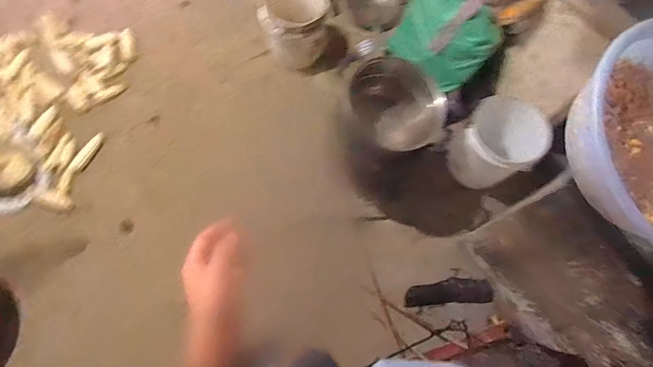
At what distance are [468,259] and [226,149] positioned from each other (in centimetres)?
116.3

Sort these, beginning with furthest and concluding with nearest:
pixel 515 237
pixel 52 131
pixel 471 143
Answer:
1. pixel 52 131
2. pixel 471 143
3. pixel 515 237

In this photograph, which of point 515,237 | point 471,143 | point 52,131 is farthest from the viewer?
point 52,131

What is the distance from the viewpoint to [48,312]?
1.329m

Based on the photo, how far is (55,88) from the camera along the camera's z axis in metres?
1.634

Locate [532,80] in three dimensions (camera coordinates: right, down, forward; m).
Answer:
(0.800, -0.400, 1.403)

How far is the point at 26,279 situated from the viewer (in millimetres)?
1311

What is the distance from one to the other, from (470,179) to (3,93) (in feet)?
6.631

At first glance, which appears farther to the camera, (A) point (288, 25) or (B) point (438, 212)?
(B) point (438, 212)

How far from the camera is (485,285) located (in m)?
1.307

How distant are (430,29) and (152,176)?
133.9 cm

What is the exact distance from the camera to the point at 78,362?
4.421ft

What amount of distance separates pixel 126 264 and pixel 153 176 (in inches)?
15.18

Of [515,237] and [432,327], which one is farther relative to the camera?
[432,327]

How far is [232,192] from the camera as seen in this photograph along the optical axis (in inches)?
67.90

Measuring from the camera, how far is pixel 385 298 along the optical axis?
4.391 feet

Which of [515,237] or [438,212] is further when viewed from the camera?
[438,212]

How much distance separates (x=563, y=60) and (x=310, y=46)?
100.5cm

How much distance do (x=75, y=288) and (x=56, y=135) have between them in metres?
0.642

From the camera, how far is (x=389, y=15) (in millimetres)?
1875

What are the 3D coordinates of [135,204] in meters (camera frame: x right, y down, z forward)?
(-0.817, 0.088, 1.544)

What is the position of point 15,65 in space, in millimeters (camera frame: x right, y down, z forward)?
(-1383, -525, 1607)

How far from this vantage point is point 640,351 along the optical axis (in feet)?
2.792
